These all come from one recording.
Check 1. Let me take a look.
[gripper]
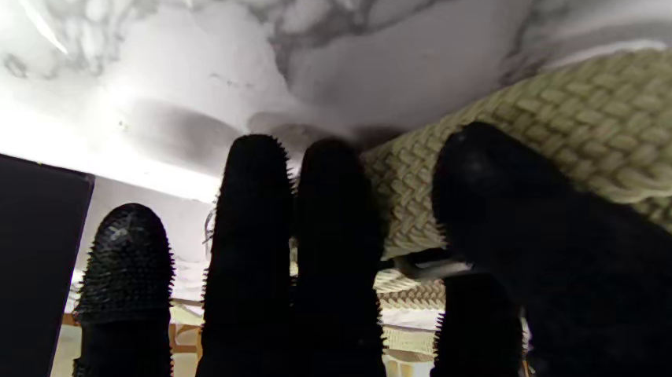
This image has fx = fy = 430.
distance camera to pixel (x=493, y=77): 104 mm
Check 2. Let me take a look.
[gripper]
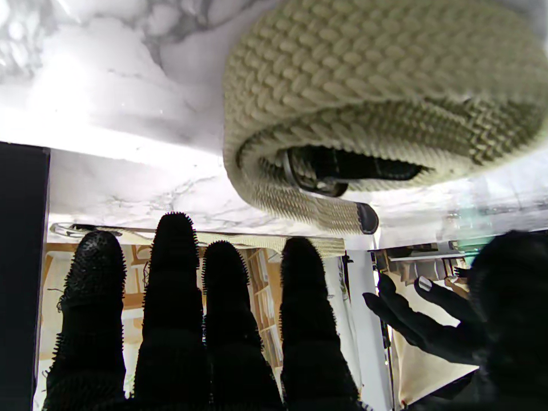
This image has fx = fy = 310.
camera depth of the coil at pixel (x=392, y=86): 77 mm
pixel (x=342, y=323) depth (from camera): 1385 mm
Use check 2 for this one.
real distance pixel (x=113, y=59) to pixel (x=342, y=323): 1447 mm
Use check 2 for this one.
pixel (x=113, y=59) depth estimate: 94 mm
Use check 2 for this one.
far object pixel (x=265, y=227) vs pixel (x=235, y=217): pixel (x=265, y=227)
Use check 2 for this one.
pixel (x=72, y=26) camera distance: 80 mm
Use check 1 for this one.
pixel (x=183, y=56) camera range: 97 mm
